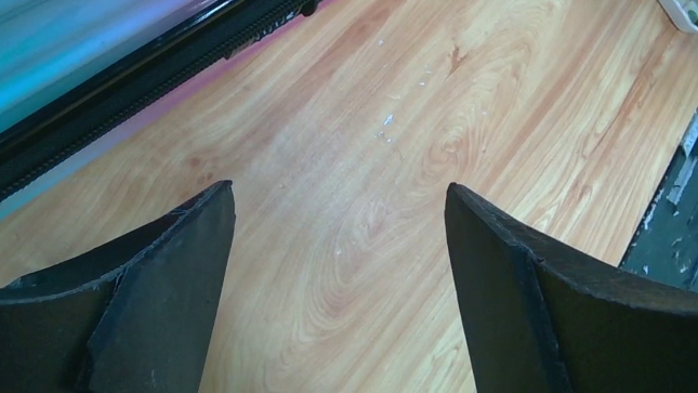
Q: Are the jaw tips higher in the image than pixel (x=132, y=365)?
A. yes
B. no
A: A.
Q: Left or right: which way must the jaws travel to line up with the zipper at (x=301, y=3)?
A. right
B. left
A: B.
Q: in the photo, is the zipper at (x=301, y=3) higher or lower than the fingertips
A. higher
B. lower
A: A.
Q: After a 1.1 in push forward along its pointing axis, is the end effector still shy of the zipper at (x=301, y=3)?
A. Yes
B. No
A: A.
